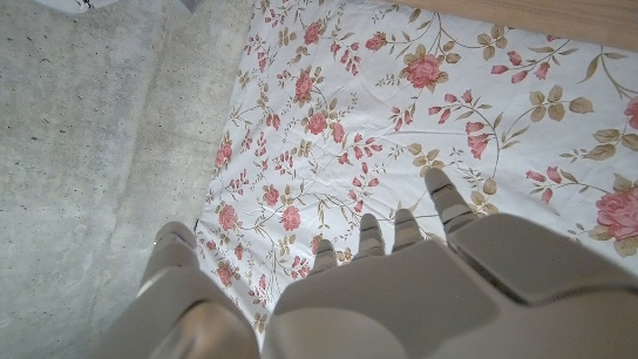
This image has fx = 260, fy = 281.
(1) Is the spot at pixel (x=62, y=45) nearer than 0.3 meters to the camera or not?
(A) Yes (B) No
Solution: (B)
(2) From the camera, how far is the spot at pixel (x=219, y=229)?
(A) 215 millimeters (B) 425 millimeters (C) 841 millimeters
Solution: (C)
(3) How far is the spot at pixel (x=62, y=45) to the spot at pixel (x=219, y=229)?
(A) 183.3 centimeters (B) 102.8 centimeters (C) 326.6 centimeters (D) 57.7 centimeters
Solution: (D)
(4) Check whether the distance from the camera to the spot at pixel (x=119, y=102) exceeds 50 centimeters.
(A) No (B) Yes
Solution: (B)
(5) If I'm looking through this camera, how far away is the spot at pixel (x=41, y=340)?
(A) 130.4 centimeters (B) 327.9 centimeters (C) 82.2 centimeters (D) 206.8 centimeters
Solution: (C)
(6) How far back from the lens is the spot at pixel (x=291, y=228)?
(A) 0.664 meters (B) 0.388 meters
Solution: (A)
